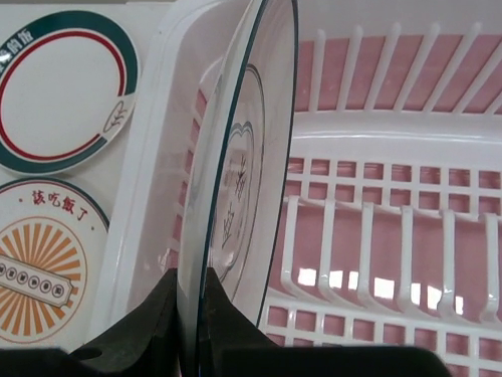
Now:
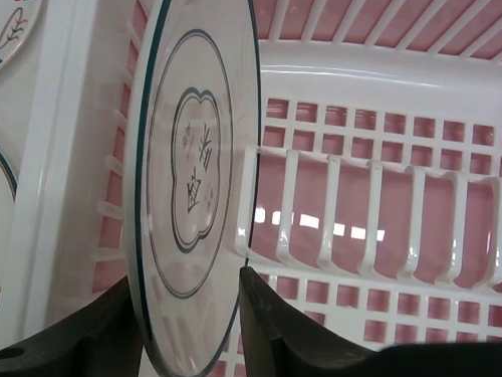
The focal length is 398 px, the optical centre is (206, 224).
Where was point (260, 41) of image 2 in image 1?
[304, 115]
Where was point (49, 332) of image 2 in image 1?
on the gripper
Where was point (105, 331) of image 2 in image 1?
on the gripper
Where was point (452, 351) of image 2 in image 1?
on the gripper
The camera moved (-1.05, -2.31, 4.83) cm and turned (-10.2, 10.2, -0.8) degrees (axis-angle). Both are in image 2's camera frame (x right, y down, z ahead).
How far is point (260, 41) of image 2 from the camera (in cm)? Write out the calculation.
In image 1: (304, 115)
Lens distortion: small
Without the rotation = (304, 115) rotated by (10.2, -10.2, 0.8) degrees = (237, 39)
Parallax in x = 237 - 260 = -23 px
Pixels from centre = 237 - 206 = 31 px
Depth = (focal length × move right - pixels from centre × move ahead) / parallax = (398 × (-1.05) - 31 × 4.83) / (-23) = (-417.9 - 149.73) / (-23) = -567.63 / (-23) = 24.7 cm
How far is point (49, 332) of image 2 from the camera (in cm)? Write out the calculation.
In image 1: it moves with the camera, so can't triangulate
Depth by eye ≈ 8.8 cm
